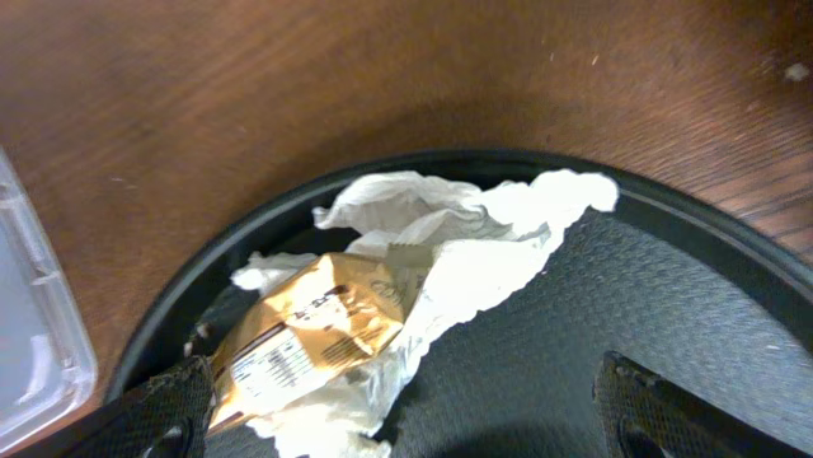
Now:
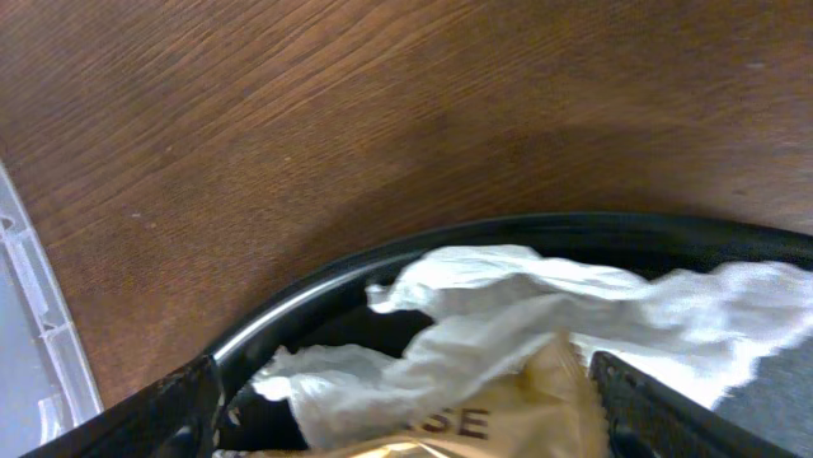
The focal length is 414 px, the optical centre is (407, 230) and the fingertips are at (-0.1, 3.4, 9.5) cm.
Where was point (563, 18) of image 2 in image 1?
[433, 25]
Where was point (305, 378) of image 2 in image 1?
[273, 271]
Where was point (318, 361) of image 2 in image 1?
[283, 264]
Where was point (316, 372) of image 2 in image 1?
[282, 269]
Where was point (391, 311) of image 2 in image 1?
[331, 227]
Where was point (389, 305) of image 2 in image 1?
[329, 223]
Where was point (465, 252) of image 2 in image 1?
[377, 177]
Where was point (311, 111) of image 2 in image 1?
[260, 93]
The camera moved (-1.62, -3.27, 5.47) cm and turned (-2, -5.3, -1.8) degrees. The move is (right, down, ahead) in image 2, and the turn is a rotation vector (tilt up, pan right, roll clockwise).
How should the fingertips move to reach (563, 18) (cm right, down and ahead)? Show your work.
Match in image 1: (433, 25)
Lens distortion: small
With the camera's turn undone = (433, 25) rotated by (2, 5.3, 1.8) degrees = (480, 6)
Disparity in x = 480 − 563 = -83 px
Pixels from centre = 480 − 407 = 73 px
Depth = (focal length × move right − pixels from centre × move ahead) ÷ disparity = (414 × (-1.62) − 73 × 5.47) ÷ (-83) = (-670.68 − 399.31) ÷ (-83) = -1069.99 ÷ (-83) = 12.9 cm
Right of the camera = (x − centre x) × depth ÷ focal length = (563 − 407) × 12.9 ÷ 414 = 4.9 cm
Down from the camera = (y − centre y) × depth ÷ focal length = (18 − 230) × 12.9 ÷ 414 = -6.6 cm
From the fingertips = (right, down, depth) − fingertips = (4.9, -6.6, 12.9) − (-0.1, 3.4, 9.5) = (5.0, -10.0, 3.4) cm
Between the fingers? no
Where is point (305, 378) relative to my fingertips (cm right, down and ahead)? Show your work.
Match in image 1: (273, 271)
Lens distortion: small
With the camera's turn undone = (273, 271) rotated by (2, 5.3, 1.8) degrees = (314, 252)
Disparity in y = 252 − 378 = -126 px
Pixels from centre = 252 − 230 = 22 px
Depth = (focal length × move down − pixels from centre × move ahead) ÷ disparity = (414 × (-3.27) − 22 × 5.47) ÷ (-126) = (-1353.78 − 120.34) ÷ (-126) = -1474.12 ÷ (-126) = 11.7 cm
Right of the camera = (x − centre x) × depth ÷ focal length = (305 − 407) × 11.7 ÷ 414 = -2.9 cm
Down from the camera = (y − centre y) × depth ÷ focal length = (378 − 230) × 11.7 ÷ 414 = 4.2 cm
From the fingertips = (right, down, depth) − fingertips = (-2.9, 4.2, 11.7) − (-0.1, 3.4, 9.5) = (-2.8, 0.8, 2.2) cm
Between the fingers? no
